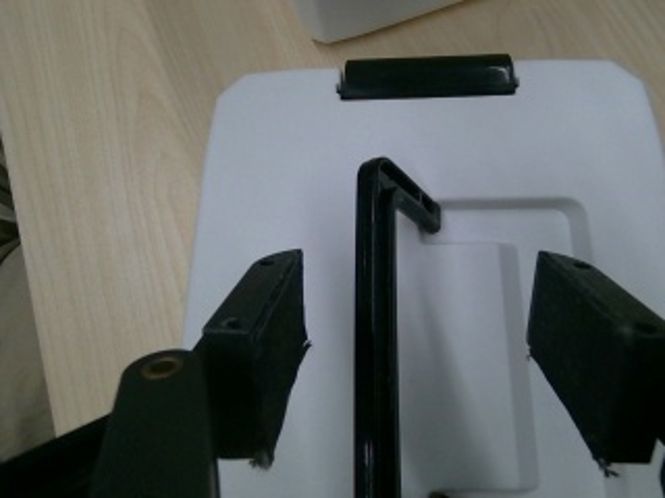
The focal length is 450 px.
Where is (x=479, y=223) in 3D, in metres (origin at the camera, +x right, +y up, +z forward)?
(0.054, 0.009, 0.160)

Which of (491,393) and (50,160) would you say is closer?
(491,393)

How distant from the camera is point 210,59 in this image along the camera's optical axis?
0.231 meters

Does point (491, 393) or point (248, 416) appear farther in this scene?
point (491, 393)

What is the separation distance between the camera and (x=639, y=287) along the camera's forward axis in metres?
0.144

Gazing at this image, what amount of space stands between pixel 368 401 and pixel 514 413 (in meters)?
0.075

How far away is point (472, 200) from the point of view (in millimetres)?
161

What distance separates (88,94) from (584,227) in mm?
236

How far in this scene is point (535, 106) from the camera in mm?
168

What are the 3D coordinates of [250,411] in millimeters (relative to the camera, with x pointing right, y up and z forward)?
(-13, -27, 75)

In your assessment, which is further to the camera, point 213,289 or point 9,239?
point 9,239

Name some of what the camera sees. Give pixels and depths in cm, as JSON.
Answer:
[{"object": "black latch", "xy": [427, 75], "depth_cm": 17.5}]

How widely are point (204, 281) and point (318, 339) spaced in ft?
0.155

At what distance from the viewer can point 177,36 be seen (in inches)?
9.35

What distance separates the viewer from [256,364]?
7.3 cm

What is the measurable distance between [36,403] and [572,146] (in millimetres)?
321

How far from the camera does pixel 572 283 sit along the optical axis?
0.266 feet

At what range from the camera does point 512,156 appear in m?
0.163
